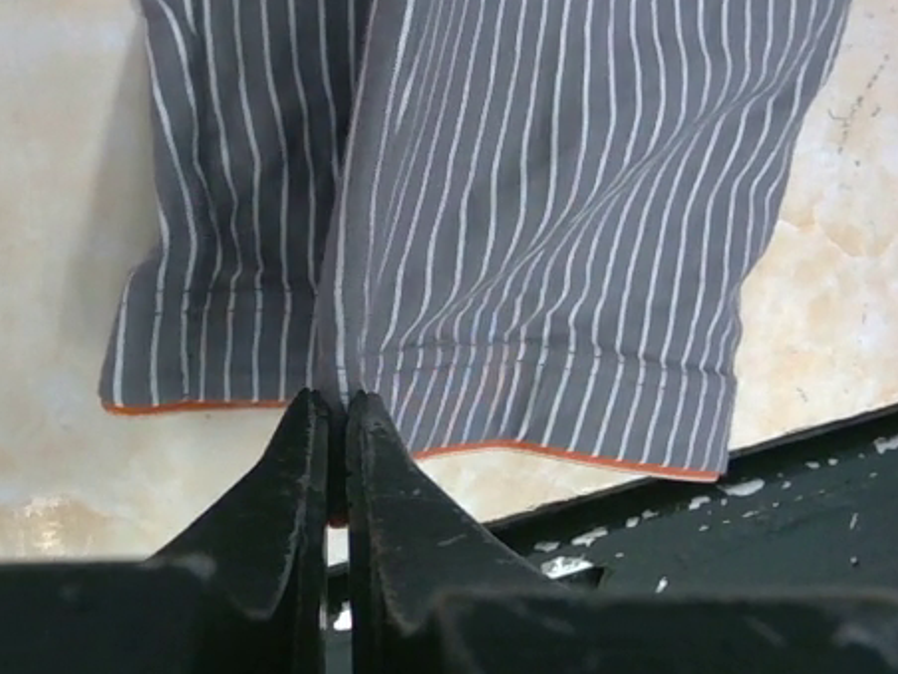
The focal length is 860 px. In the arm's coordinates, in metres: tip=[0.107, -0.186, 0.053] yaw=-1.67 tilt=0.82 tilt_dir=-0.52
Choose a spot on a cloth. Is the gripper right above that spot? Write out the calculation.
Cloth: at (491, 24)
Spot straight below the gripper: (271, 373)
Error right in the picture ≈ 0.052 m
Error up in the picture ≈ 0.075 m
Picture right, in the arm's axes = (cos(yaw), sin(yaw)) = (cos(-1.67), sin(-1.67)) = (-0.099, -0.995)
Picture up, in the arm's axes = (-sin(yaw), cos(yaw)) = (0.995, -0.099)
Move = error right × picture right + error up × picture up = 0.052 × (-0.099, -0.995) + 0.075 × (0.995, -0.099) = (0.069, -0.059) m
Goal = tip + move = (0.107, -0.186) + (0.069, -0.059) = (0.176, -0.245) m
Distance to move = √(0.069² + (-0.059)²) = 0.091 m
Lined up (within 0.02 m)? 0.091 ≥ 0.02, so no
